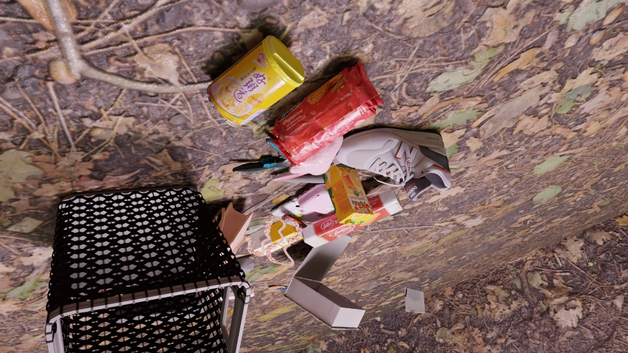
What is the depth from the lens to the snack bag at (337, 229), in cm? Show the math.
Opposite edges: (303, 240), (397, 199)
Real span across the line of sight ≈ 22.5 cm
Apparent span = √((397 - 303)² + (240 - 199)²) = 103 px
Focal length ≈ 450 px
Distance = focal length · real span / apparent span = 450 · 22.5 / 103 = 98.3 cm
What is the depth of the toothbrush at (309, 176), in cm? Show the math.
Opposite edges: (272, 180), (338, 163)
Real span across the line of sight ≈ 12.5 cm
Apparent span = √((338 - 272)² + (180 - 163)²) = 68 px
Distance = focal length · real span / apparent span = 450 · 12.5 / 68 = 82.7 cm
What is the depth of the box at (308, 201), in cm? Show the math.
Opposite edges: (272, 214), (326, 187)
Real span across the line of sight ≈ 13.2 cm
Apparent span = √((326 - 272)² + (214 - 187)²) = 60 px
Distance = focal length · real span / apparent span = 450 · 13.2 / 60 = 99.0 cm
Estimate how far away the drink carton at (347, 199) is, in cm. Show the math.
Opposite edges: (334, 165), (359, 225)
Real span across the line of sight ≈ 12.3 cm
Apparent span = √((359 - 334)² + (225 - 165)²) = 65 px
Distance = focal length · real span / apparent span = 450 · 12.3 / 65 = 85.2 cm
